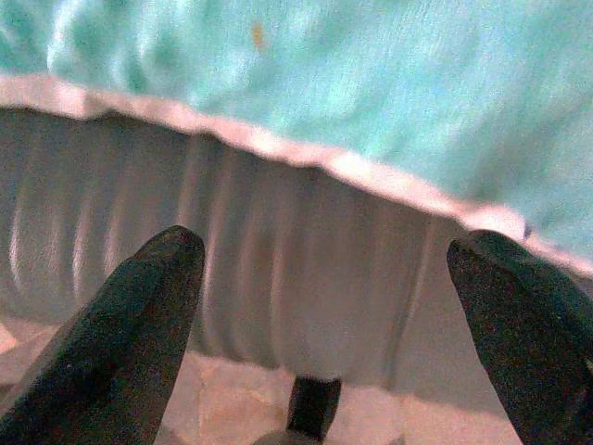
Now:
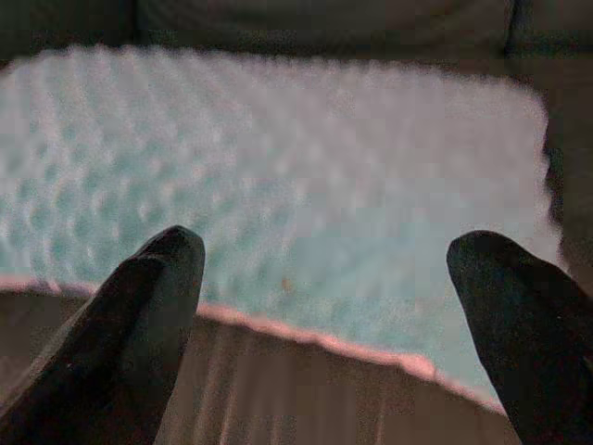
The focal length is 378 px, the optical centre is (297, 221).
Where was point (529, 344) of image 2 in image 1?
on the gripper
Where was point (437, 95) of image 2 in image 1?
out of view
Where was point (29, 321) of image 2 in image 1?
out of view
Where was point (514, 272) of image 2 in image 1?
on the gripper
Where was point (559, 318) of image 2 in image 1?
on the gripper
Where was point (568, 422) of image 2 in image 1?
on the gripper
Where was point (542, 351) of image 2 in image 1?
on the gripper
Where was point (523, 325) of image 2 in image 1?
on the gripper
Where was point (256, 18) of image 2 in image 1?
out of view
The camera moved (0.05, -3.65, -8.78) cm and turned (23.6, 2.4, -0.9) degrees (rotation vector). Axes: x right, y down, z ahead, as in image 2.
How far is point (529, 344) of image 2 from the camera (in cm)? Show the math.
Same point in image 1: it moves with the camera, so can't triangulate
Depth ≈ 7.2 cm
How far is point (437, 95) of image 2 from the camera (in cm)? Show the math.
Same point in image 1: out of view, so can't triangulate
Depth ≈ 20.6 cm
